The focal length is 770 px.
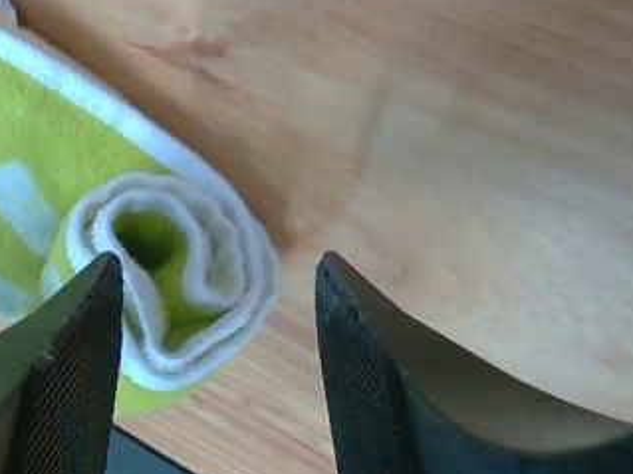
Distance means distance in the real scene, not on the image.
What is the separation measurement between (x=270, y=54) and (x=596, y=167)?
0.065 metres

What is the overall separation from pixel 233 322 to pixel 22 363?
0.334 feet

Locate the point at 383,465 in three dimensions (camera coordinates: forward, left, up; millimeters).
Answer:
(87, -7, -25)

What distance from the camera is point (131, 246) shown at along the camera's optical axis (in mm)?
186

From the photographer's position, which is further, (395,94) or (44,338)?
(395,94)

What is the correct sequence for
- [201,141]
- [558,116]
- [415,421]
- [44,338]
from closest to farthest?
1. [415,421]
2. [44,338]
3. [558,116]
4. [201,141]

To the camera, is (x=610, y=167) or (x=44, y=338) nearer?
(x=44, y=338)

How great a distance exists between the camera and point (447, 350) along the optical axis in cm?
9.9

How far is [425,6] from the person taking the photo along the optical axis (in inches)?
5.27

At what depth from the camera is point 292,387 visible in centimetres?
23.7

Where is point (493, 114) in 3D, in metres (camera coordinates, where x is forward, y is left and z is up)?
(0.143, -0.032, 0.023)

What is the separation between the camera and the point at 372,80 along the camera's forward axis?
0.149 metres

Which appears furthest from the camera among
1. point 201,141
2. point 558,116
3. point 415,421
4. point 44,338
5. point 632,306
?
point 201,141

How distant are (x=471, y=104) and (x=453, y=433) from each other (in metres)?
0.087

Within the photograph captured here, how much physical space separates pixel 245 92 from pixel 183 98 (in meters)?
0.018

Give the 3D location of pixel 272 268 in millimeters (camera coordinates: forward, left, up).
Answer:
(195, 11, -8)

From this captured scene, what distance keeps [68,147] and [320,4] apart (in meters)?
0.079

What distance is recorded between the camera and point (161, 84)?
0.575 ft

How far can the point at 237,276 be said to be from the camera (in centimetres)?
18.7

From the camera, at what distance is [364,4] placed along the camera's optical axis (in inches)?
5.46

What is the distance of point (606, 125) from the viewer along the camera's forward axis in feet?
0.443

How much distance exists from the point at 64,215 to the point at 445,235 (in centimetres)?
10.2
